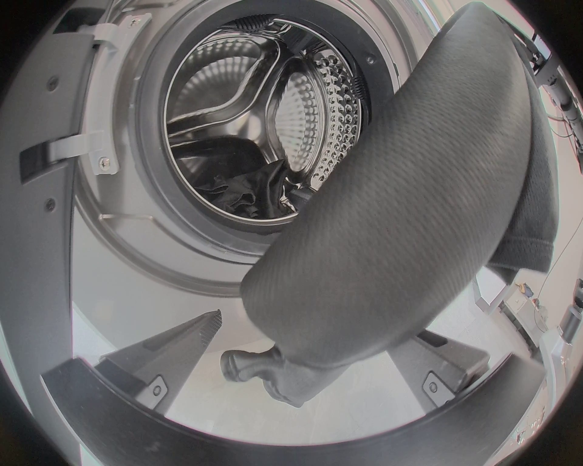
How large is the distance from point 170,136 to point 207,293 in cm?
36.1

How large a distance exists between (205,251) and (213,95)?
1.210 feet

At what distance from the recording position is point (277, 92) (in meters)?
0.328

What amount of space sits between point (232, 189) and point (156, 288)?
21.9cm

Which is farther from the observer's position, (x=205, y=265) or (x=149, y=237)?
(x=205, y=265)

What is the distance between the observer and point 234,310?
0.232m

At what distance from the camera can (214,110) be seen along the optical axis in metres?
0.286

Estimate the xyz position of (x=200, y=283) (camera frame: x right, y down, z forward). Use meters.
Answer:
(-0.110, 0.062, 0.170)

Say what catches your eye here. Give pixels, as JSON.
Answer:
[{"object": "cloth", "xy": [394, 213]}]

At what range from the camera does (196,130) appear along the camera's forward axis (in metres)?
0.295

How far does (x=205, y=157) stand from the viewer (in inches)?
13.60

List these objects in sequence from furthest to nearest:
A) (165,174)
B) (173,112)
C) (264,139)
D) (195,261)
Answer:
(264,139), (173,112), (195,261), (165,174)

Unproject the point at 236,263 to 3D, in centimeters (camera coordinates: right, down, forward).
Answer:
(-6.7, 3.8, 18.6)

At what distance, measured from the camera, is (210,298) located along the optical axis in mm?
190

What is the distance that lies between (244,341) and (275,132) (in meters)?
0.544

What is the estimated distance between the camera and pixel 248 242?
185 millimetres

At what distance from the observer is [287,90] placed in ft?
1.106

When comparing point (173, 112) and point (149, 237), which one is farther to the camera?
point (173, 112)
